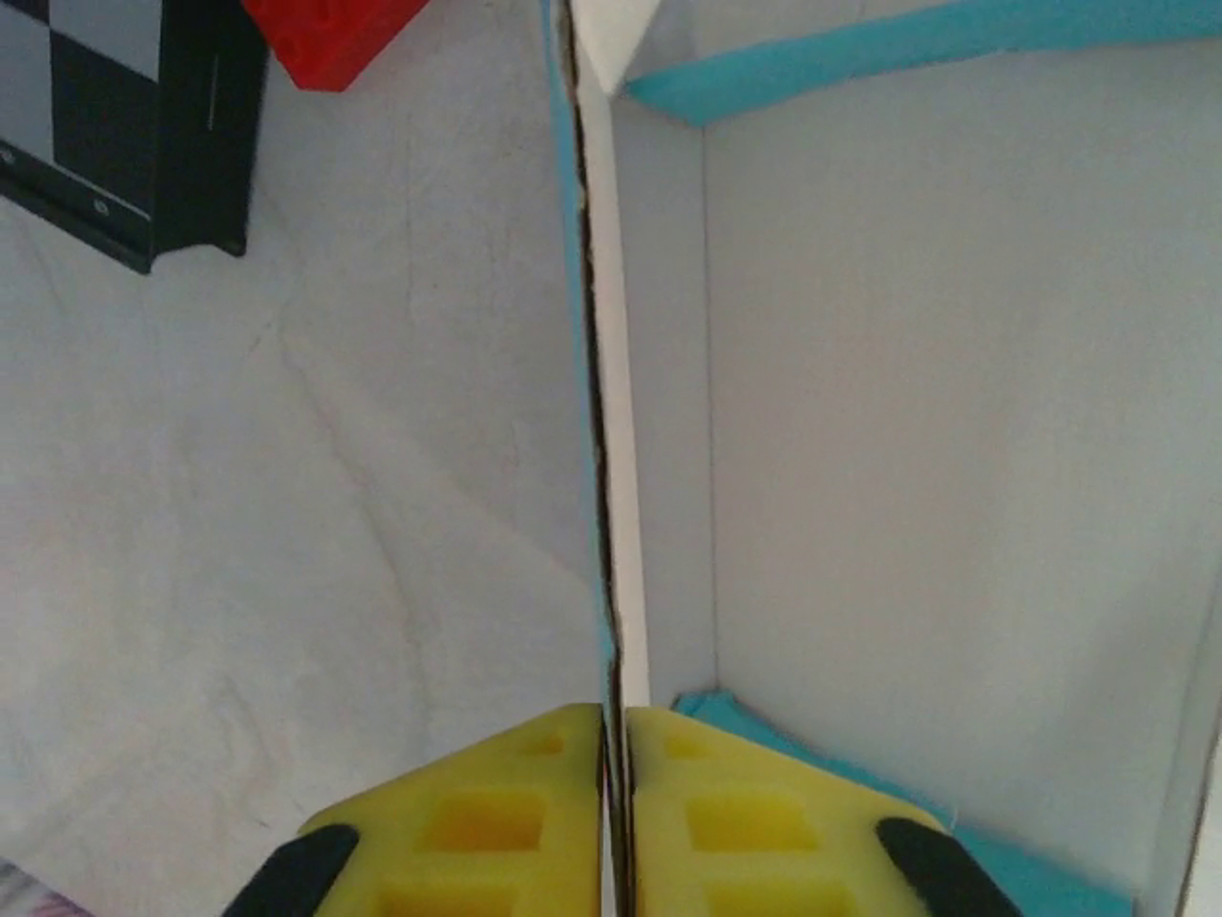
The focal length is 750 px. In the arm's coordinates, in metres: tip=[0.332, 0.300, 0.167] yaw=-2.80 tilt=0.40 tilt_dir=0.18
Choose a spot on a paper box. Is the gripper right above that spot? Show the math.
Paper box: pixel (898, 243)
Where the gripper would land: (805, 395)
Gap right in the image ≈ 0.020 m
Gap up in the image ≈ 0.044 m
Image right, in the arm's axes = (cos(yaw), sin(yaw)) = (cos(-2.80), sin(-2.80)) = (-0.942, -0.335)
Image up, in the arm's axes = (-sin(yaw), cos(yaw)) = (0.335, -0.942)
Move = gap right × image right + gap up × image up = 0.020 × (-0.942, -0.335) + 0.044 × (0.335, -0.942) = (-0.004, -0.048) m
Goal = tip + move = (0.332, 0.300) + (-0.004, -0.048) = (0.328, 0.252) m
Length of the move = √((-0.004)² + (-0.048)²) = 0.048 m
Lined up (within 0.02 m)? 0.048 ≥ 0.02, so no
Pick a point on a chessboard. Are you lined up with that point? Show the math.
Chessboard: pixel (111, 94)
Where the gripper would land: (805, 395)
Gap right in the image ≈ -0.199 m
Gap up in the image ≈ 0.087 m
Image right, in the arm's axes = (cos(yaw), sin(yaw)) = (cos(-2.80), sin(-2.80)) = (-0.942, -0.335)
Image up, in the arm's axes = (-sin(yaw), cos(yaw)) = (0.335, -0.942)
Move = gap right × image right + gap up × image up = -0.199 × (-0.942, -0.335) + 0.087 × (0.335, -0.942) = (0.217, -0.015) m
Goal = tip + move = (0.332, 0.300) + (0.217, -0.015) = (0.549, 0.285) m
Length of the move = √(0.217² + (-0.015)²) = 0.218 m
Lined up (within 0.02 m)? 0.218 ≥ 0.02, so no
